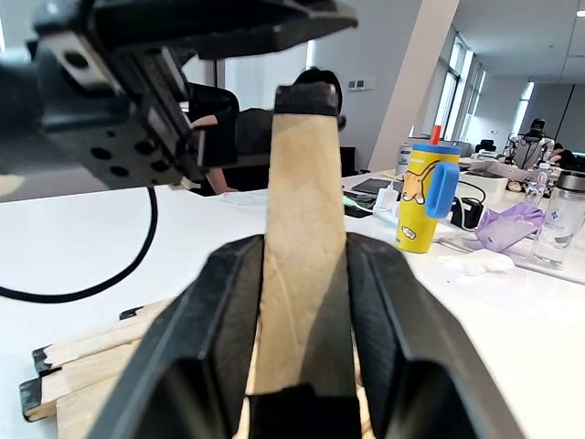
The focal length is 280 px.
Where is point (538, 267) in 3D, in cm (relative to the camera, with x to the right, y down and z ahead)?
(45.3, 6.6, 51.9)

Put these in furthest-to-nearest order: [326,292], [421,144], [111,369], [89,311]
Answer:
[421,144], [89,311], [111,369], [326,292]

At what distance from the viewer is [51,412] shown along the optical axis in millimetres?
191

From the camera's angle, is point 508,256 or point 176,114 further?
point 508,256

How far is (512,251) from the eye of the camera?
0.568m

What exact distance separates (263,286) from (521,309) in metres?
0.452

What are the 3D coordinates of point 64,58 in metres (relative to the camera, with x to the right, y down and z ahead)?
(-0.078, -0.058, 0.092)

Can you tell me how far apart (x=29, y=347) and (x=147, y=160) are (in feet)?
0.839

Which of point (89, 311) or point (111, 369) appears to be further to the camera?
point (89, 311)

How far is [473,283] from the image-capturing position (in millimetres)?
447

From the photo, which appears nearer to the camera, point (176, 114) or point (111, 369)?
point (176, 114)

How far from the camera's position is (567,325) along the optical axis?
35.8 cm

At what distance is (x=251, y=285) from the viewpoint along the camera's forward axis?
0.252 ft

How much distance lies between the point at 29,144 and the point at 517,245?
2.512ft

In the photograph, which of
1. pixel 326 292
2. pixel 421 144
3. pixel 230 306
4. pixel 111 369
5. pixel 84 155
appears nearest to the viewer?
pixel 230 306

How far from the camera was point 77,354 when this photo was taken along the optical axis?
0.750 ft

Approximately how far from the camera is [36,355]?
0.226 metres

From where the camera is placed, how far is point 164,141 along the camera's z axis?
122 mm

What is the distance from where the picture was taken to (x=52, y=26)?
0.275 ft

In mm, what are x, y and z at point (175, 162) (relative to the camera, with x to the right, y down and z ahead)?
(-57, -33, 130)

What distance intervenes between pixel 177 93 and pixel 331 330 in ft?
0.428

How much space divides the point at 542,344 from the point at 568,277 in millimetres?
269

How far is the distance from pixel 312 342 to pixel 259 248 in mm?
32
